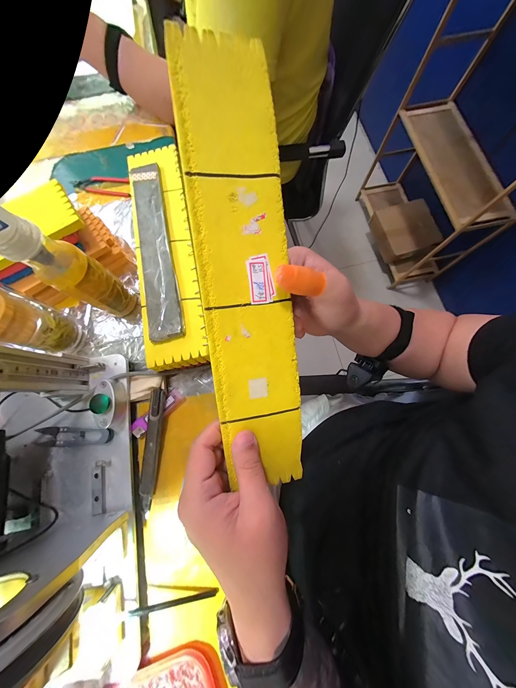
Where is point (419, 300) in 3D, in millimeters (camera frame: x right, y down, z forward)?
(877, -235, 1203)

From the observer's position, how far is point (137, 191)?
33.7cm

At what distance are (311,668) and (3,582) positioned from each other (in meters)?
0.246

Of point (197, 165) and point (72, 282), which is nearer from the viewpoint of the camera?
point (197, 165)

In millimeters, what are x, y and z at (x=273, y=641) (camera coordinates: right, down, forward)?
(11, 208, 155)

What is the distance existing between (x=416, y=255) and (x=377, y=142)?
3.566 ft

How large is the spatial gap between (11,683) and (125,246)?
450mm

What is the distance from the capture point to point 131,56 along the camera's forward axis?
40.1 centimetres

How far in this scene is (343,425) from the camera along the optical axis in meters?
0.364

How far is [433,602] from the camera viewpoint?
0.163 metres

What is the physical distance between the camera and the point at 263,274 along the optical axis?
17.9cm

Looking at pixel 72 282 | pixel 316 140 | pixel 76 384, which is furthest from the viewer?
pixel 316 140

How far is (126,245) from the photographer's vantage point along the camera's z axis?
38.4 centimetres

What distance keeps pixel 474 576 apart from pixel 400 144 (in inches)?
61.92

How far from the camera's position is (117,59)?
1.315 feet

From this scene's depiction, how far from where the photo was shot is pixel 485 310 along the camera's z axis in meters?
1.174

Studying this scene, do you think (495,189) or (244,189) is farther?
(495,189)

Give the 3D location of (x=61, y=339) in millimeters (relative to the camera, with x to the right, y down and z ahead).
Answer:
(-277, -6, 312)

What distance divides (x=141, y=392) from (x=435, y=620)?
13.60 inches

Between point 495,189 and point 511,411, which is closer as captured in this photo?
point 511,411

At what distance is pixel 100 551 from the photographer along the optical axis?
25.0 centimetres

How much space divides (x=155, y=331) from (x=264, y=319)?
0.162 metres

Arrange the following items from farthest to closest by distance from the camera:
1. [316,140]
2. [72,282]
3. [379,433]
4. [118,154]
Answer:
[316,140], [118,154], [379,433], [72,282]
